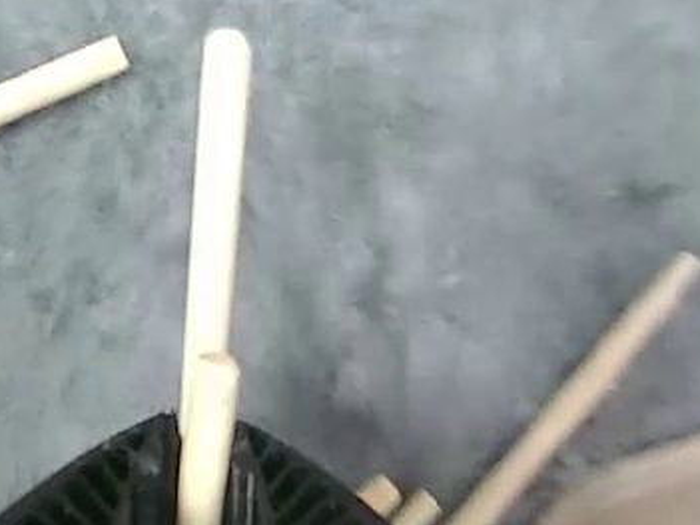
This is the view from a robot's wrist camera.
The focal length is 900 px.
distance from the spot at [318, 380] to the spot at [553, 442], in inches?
They're about 2 in apart.
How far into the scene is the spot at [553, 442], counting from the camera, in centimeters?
I'd say 17 cm.
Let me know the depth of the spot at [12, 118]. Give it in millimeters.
142 mm from the camera.
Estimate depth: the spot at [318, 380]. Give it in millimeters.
About 160 mm from the camera.
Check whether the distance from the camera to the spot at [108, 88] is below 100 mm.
no
